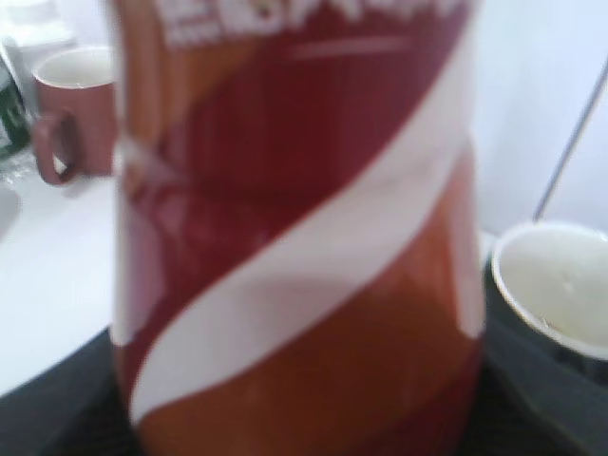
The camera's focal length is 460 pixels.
Q: Determine whether the spot at pixel column 51, row 294 is positioned at a distance of less than 0.7 m from the camera. Reply YES or NO.
A: YES.
Q: Depth to the spot at pixel column 80, row 426, please. A rough figure will do.
A: 0.06 m.
Q: how far away is the spot at pixel column 573, row 384 from the camera in this shot
A rough figure will do.
A: 0.07 m.
Q: In terms of distance from the camera, does the spot at pixel column 90, row 402 exceed the spot at pixel column 94, row 187? Reply YES or NO.
A: NO.
Q: Along the viewing direction, how far away is the spot at pixel column 511, row 145? A rough figure will do.
A: 0.43 m.
Q: distance from camera to the spot at pixel column 87, row 178? A rough figure will do.
A: 0.43 m.
